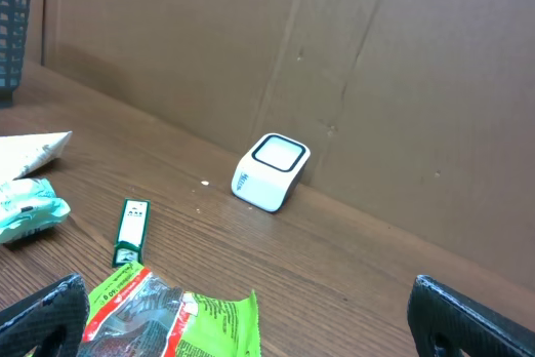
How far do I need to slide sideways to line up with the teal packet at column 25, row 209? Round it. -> 8 in to the left
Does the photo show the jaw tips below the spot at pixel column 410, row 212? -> yes
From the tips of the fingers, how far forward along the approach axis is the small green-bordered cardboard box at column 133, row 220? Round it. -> 10 in
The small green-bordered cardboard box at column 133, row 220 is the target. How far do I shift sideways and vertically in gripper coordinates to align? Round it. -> 5 in to the left, 5 in down
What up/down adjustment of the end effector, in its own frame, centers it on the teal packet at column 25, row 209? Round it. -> 4 in down
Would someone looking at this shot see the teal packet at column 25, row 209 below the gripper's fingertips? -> no
